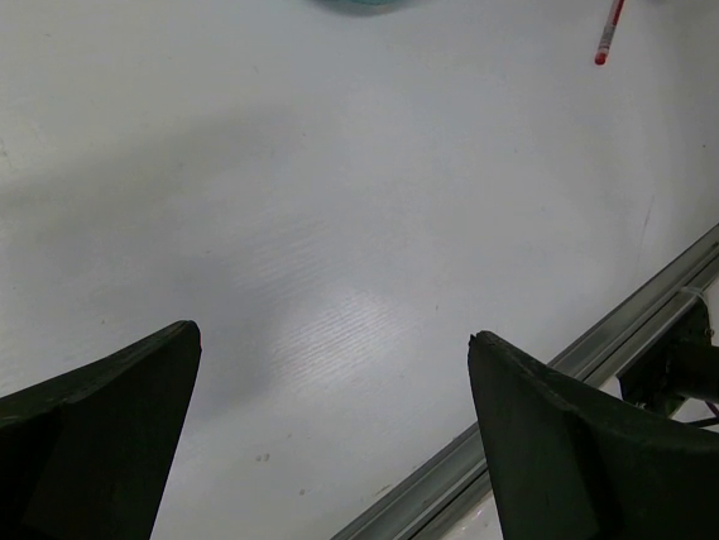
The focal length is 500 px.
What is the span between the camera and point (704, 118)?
1.987 ft

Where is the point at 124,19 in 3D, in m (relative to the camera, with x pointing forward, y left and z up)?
(0.247, 0.118, 0.125)

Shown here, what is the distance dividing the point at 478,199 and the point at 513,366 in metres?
0.302

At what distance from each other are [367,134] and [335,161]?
3.1 centimetres

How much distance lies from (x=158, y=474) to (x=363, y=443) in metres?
0.244

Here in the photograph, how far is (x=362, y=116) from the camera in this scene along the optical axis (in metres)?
0.329

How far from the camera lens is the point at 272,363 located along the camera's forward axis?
303 millimetres

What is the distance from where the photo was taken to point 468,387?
0.404 metres

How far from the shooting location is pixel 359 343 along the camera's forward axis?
0.339 meters

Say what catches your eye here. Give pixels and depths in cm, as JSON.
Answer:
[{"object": "red pen", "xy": [612, 22], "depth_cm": 48.3}]

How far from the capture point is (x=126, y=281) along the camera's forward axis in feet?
0.833

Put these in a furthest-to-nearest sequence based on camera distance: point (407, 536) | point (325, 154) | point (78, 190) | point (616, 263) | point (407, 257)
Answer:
1. point (616, 263)
2. point (407, 536)
3. point (407, 257)
4. point (325, 154)
5. point (78, 190)

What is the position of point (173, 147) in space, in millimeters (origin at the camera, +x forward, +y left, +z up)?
(263, 99, 65)

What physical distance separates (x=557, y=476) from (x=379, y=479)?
11.74 inches

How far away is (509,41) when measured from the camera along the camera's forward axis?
40.5 centimetres

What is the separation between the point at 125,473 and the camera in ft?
0.336

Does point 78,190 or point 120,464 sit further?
point 78,190

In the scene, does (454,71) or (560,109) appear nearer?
(454,71)
